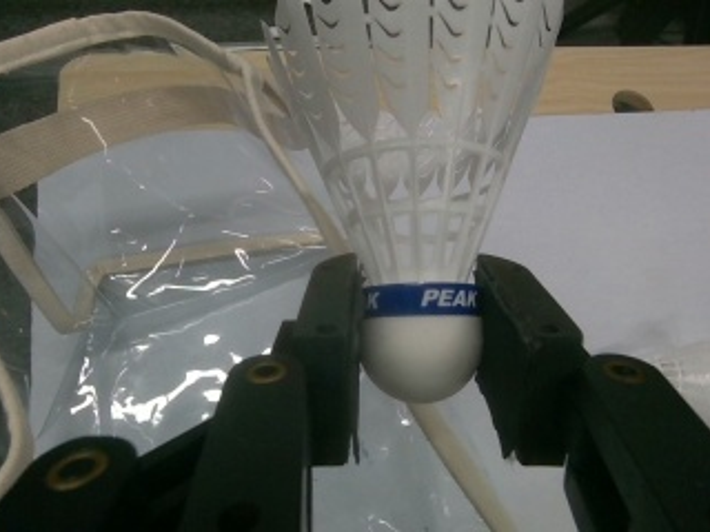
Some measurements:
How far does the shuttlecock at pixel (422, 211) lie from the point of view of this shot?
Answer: 8.9 cm
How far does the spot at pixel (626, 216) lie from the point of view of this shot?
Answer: 41.9 cm
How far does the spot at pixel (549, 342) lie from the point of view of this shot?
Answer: 7.3 cm
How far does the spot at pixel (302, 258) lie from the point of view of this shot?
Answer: 35.8 cm
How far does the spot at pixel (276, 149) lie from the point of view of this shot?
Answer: 17.2 cm
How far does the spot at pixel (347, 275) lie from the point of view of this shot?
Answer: 9.6 cm
